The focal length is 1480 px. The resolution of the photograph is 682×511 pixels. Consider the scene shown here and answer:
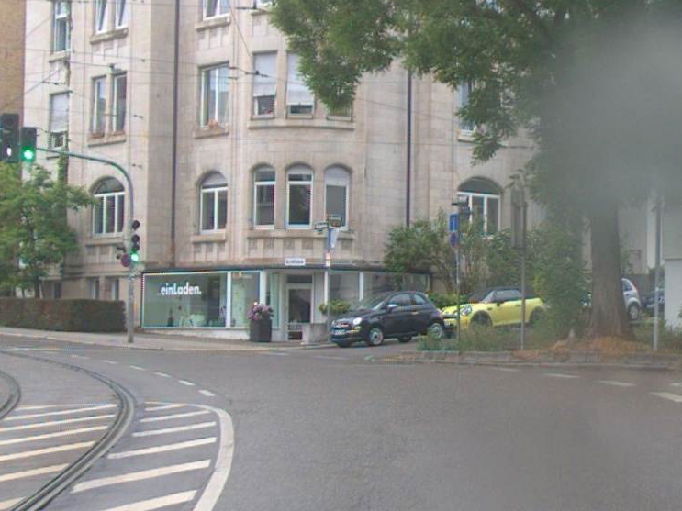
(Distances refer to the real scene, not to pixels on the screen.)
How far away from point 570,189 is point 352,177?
78.7 ft

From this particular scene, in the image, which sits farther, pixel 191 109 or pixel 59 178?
pixel 59 178

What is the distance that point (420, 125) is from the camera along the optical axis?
172 feet

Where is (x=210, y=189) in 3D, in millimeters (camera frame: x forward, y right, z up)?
(53821, -4600, 2242)

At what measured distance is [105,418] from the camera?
673 inches

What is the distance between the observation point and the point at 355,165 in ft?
166

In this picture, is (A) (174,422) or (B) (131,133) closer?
(A) (174,422)

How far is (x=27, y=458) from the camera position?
42.5ft

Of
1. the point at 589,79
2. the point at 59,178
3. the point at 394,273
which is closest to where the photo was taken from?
the point at 589,79

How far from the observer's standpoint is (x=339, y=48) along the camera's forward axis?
108ft

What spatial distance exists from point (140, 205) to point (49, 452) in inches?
1637

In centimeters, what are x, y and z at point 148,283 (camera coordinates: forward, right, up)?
(5392, -680, -96)

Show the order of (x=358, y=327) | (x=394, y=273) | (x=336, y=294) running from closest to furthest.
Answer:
(x=358, y=327), (x=394, y=273), (x=336, y=294)

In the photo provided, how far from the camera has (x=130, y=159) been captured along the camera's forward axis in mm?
55172

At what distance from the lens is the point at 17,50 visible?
68443 mm

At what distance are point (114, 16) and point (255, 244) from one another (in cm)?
1128

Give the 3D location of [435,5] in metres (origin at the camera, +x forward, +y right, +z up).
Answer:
(33.52, 2.13, 5.39)

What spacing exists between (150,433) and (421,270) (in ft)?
121

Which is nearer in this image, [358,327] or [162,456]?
[162,456]

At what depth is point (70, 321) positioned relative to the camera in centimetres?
5297

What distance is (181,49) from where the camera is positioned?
55.0 metres

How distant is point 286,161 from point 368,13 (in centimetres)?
1883

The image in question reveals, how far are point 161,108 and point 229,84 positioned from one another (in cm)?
297
